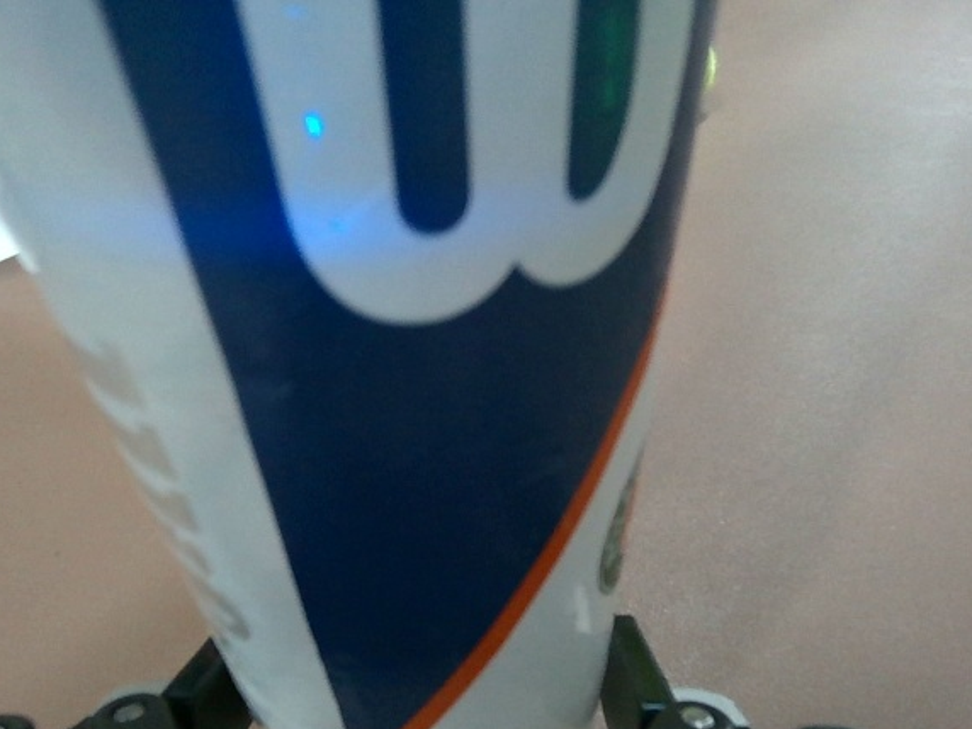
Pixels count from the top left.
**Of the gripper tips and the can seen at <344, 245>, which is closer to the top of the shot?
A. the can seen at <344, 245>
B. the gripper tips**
A

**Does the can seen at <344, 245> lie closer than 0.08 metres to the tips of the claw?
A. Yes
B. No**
B

